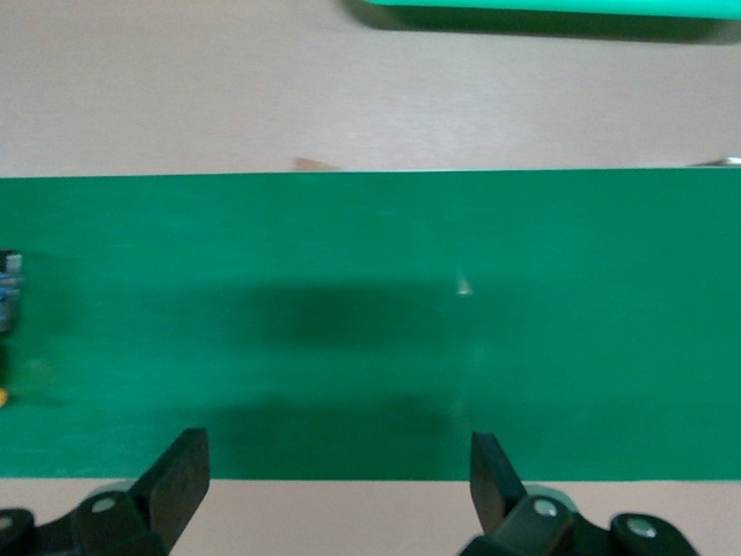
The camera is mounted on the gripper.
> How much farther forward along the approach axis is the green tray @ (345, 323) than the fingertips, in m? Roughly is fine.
About 0.05 m.
